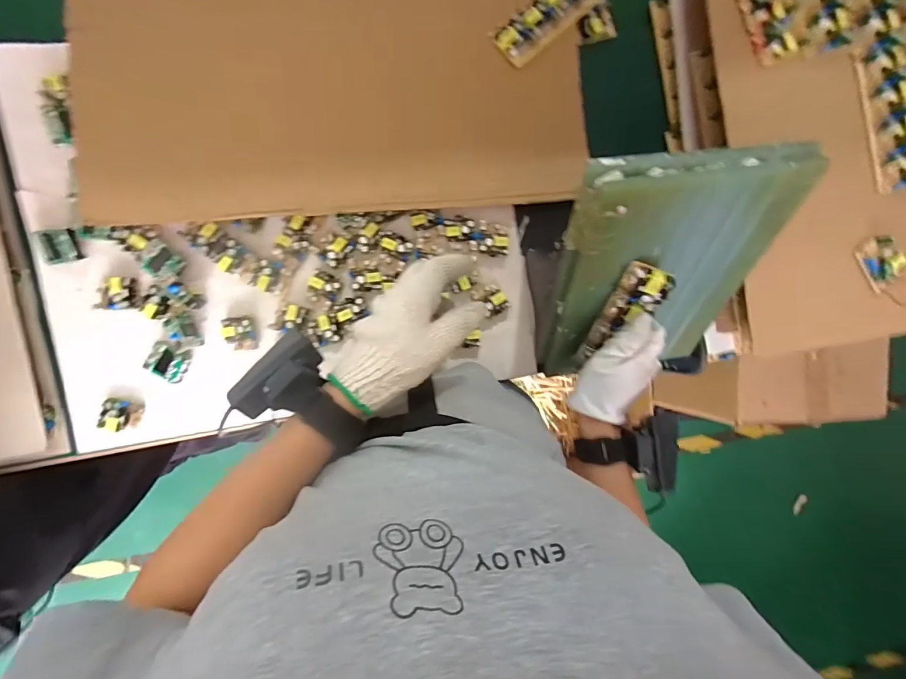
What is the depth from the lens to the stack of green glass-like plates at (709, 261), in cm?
40.7
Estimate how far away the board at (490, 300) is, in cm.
49.7
